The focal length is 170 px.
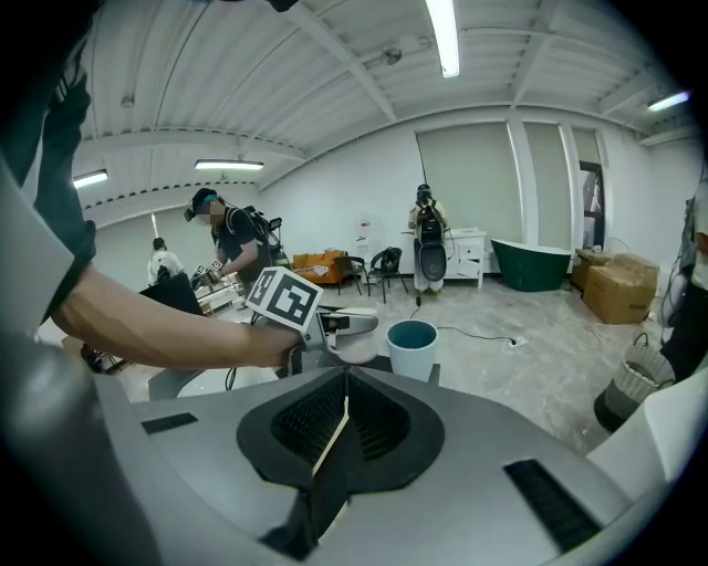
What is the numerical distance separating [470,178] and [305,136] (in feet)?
9.509

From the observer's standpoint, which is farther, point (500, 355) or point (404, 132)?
point (404, 132)

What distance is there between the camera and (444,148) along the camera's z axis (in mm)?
2104

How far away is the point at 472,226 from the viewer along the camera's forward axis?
2348 mm

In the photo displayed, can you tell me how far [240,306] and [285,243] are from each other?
200.9cm

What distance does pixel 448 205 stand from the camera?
243.1 cm

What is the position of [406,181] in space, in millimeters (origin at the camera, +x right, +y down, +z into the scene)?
(945, -1743, 2543)

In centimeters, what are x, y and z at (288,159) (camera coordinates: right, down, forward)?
(-142.2, -276.0, 310.5)

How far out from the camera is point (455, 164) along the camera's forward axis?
2.127m

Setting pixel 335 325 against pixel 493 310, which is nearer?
pixel 335 325

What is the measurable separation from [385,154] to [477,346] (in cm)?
315.9

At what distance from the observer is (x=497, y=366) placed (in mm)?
926

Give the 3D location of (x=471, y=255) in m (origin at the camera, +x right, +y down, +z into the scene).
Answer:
(1.670, -0.374, 2.013)

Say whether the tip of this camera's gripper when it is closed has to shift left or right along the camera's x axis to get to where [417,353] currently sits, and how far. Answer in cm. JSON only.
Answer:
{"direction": "right", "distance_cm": 10.1}

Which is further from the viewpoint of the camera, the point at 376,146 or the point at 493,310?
the point at 376,146

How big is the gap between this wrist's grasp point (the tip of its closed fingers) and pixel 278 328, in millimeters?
142

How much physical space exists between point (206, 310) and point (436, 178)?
4815 millimetres

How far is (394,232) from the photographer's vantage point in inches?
116.12

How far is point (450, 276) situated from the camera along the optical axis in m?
2.259

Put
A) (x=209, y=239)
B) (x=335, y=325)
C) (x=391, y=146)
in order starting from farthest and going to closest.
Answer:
1. (x=209, y=239)
2. (x=391, y=146)
3. (x=335, y=325)

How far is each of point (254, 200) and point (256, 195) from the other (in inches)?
6.39

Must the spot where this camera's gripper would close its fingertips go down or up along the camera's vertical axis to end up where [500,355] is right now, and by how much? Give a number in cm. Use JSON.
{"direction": "down", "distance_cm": 52.7}

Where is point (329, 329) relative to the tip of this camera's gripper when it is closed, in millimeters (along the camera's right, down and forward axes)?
(-26, 15, 127)

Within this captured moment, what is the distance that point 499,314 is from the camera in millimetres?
1449

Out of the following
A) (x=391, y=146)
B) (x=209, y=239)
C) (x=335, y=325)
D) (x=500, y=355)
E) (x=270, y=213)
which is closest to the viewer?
(x=335, y=325)

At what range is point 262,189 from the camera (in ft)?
12.850

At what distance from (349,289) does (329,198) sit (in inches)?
76.05
